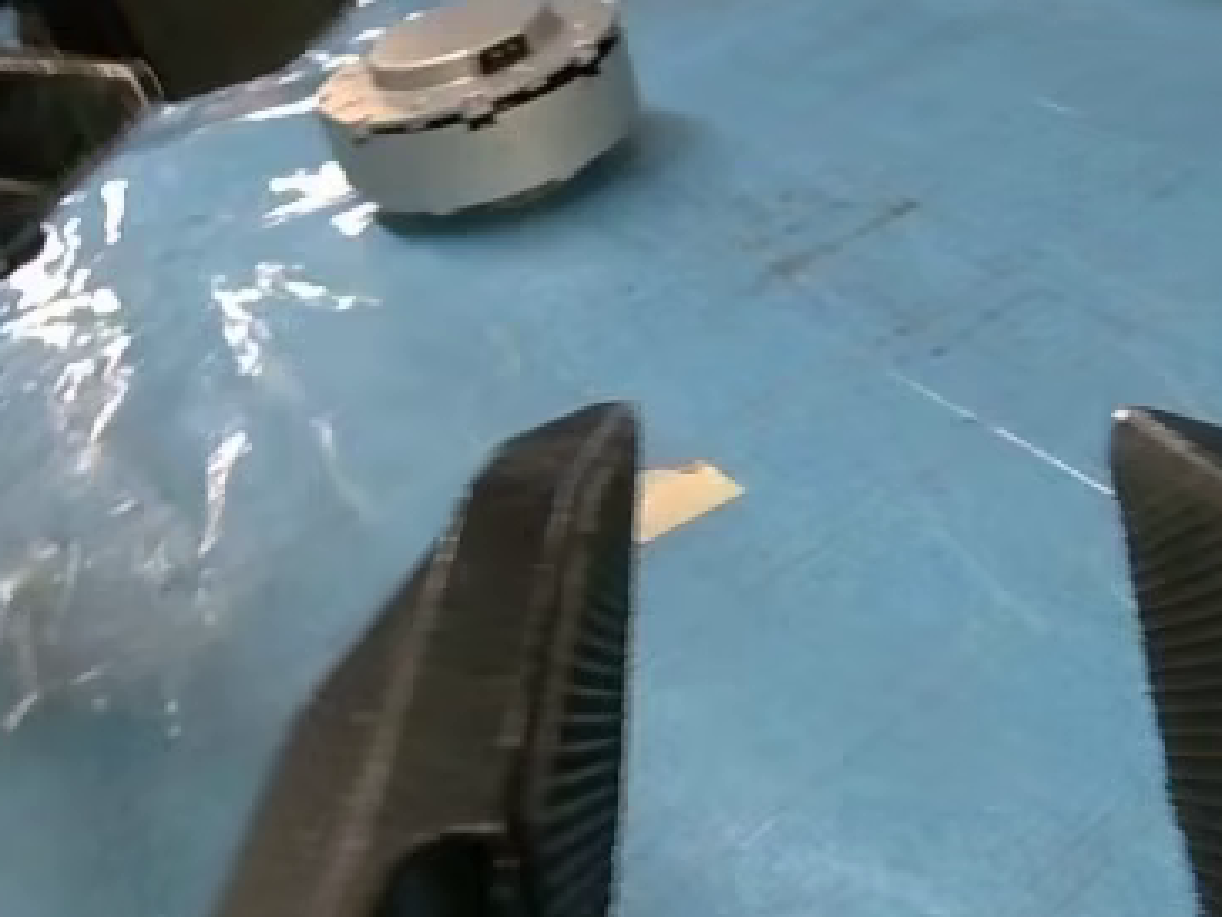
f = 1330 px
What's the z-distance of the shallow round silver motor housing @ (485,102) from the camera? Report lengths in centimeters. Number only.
36.2

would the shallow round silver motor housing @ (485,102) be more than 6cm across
Yes

